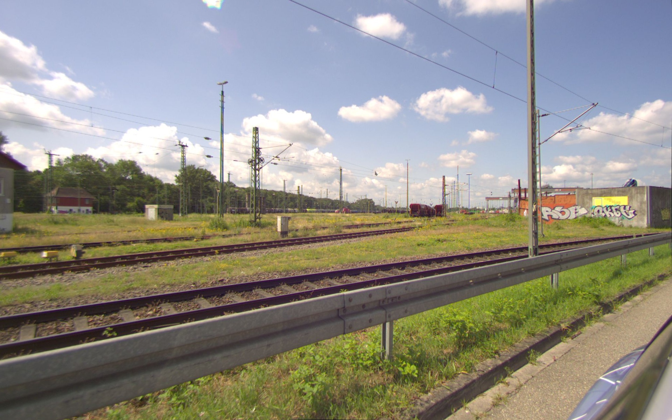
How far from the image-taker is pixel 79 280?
29.7 feet

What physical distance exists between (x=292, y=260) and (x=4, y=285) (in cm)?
714

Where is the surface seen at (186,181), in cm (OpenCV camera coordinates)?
(-2452, -405, 5871)

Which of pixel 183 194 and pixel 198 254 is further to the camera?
pixel 183 194

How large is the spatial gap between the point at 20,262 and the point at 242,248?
7279 millimetres

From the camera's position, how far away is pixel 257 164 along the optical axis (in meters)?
31.8

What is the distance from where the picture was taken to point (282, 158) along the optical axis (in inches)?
1178

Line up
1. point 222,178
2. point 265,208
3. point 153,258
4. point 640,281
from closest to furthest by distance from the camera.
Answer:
point 640,281 < point 153,258 < point 222,178 < point 265,208

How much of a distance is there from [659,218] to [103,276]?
147 feet

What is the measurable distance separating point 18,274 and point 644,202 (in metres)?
45.6

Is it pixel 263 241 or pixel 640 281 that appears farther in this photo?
pixel 263 241

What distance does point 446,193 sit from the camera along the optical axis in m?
73.0

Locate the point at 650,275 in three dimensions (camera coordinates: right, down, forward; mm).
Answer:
(6348, 1337, 6918)

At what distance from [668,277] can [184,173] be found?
197 ft

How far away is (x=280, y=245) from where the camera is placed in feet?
55.5

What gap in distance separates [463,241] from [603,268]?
984cm

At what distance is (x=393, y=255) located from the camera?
12468 millimetres

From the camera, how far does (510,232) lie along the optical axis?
23.1 m

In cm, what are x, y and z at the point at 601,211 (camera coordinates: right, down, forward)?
(2844, 51, 3662)

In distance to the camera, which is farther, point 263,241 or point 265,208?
point 265,208

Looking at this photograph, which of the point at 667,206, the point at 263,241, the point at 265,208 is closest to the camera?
the point at 263,241

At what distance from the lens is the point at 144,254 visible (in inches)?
512

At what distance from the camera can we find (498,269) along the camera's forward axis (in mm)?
9678
